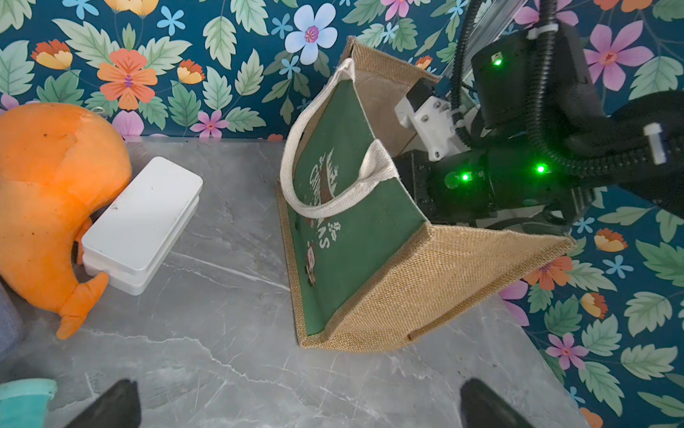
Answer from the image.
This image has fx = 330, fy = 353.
What depth does the camera see the white box located at (143, 223) at in centimetres? A rough figure will do. Don't use digits.
Thirty-two centimetres.
I'm trying to figure out if the surface at (568, 147) or the surface at (395, 360) is closer to the camera. Which?
The surface at (568, 147).
Farther one, the surface at (504, 178) or the surface at (468, 305)?
The surface at (468, 305).
How far away from the viewer does the surface at (309, 362) sit in centimetres? A rough figure will do. Don't use digits.
Thirty-nine centimetres.
How far apart are the surface at (395, 360) and the white box located at (143, 223) in real space, point to point in centimetres? A rough figure will do. Don't use digits.
Thirty-five centimetres.
